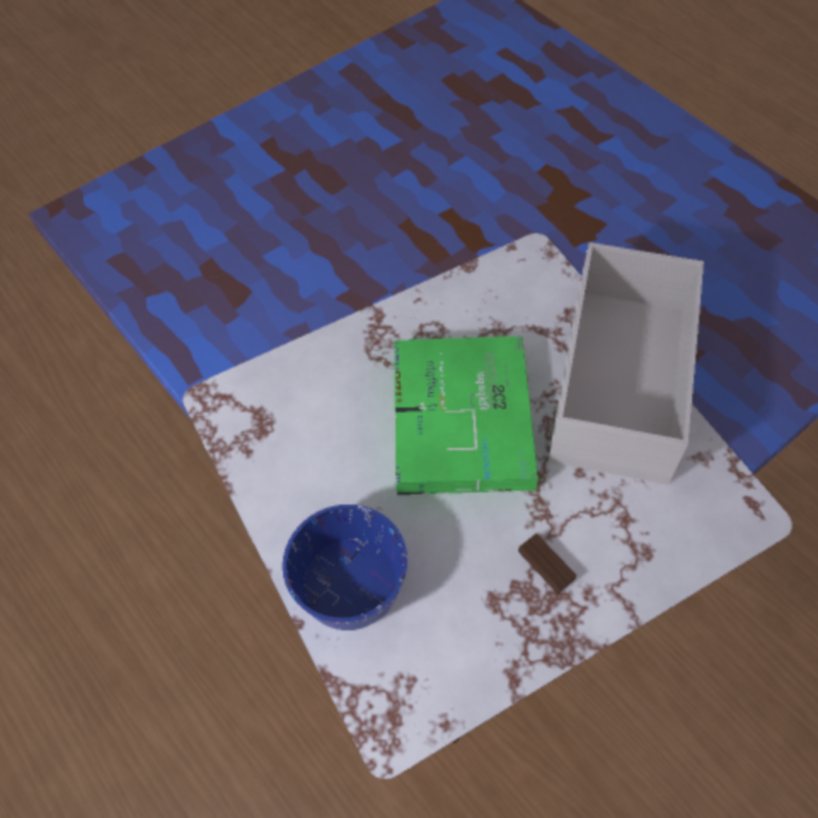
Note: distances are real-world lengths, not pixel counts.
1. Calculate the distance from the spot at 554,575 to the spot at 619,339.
Approx. 27.1 centimetres
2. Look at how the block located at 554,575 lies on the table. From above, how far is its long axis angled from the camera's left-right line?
Approx. 52 degrees
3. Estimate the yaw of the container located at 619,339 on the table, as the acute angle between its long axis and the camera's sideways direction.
Approx. 76 degrees
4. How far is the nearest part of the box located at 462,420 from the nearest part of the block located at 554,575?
Approx. 4.7 centimetres
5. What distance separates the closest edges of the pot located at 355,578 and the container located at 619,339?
Approx. 16.6 centimetres
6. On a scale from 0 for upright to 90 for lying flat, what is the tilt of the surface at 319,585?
Approx. 90 degrees
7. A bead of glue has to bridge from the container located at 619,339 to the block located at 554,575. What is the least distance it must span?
Approx. 8.0 centimetres
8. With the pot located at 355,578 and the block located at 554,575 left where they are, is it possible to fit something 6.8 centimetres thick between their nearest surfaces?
Yes
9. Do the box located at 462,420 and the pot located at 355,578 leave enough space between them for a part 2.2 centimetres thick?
Yes
